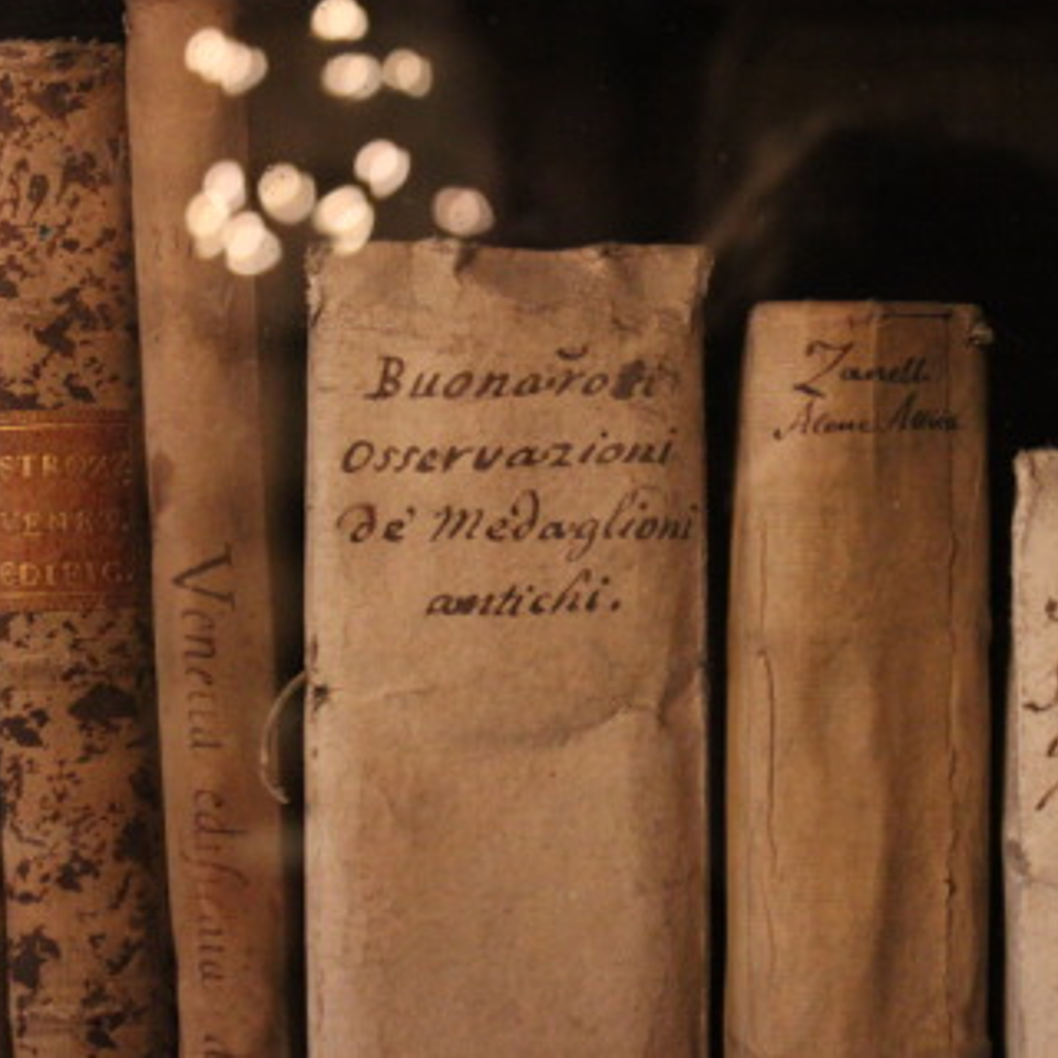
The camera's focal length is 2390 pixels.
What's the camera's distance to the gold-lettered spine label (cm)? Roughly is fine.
49
